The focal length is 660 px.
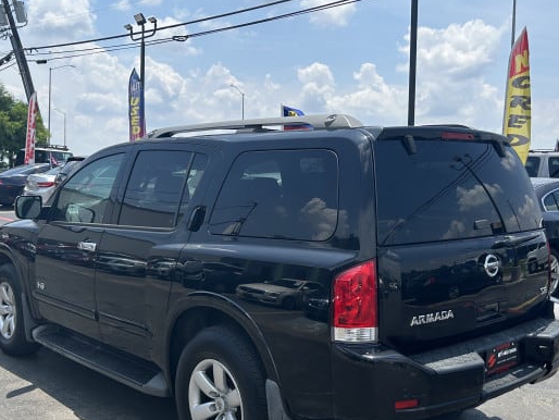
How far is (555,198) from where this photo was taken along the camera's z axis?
27.3 feet

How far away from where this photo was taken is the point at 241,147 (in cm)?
382

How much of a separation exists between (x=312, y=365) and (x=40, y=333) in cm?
290

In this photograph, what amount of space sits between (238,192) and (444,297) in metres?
1.26

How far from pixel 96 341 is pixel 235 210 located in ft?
5.56

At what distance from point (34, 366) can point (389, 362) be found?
367cm

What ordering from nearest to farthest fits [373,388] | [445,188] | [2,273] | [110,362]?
[373,388], [445,188], [110,362], [2,273]

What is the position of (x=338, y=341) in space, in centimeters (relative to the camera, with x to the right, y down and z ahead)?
(27, 60, 300)

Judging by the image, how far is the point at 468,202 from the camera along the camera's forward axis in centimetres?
354

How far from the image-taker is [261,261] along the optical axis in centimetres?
332

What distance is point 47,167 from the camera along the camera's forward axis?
20840mm

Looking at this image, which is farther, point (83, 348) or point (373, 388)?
point (83, 348)

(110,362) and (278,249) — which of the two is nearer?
(278,249)

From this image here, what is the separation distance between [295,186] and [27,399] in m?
2.74

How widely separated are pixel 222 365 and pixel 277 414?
0.42 m

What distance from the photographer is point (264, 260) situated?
3307mm

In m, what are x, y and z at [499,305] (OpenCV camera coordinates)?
(1.20, 0.52, 3.56)

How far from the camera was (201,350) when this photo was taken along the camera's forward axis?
11.7ft

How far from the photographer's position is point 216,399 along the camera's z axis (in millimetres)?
3554

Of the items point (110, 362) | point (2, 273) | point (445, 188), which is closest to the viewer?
point (445, 188)

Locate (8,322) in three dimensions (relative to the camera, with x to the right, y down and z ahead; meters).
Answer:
(-2.35, 0.97, 5.75)

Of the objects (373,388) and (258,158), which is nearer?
(373,388)

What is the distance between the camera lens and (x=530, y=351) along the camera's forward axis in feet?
11.8
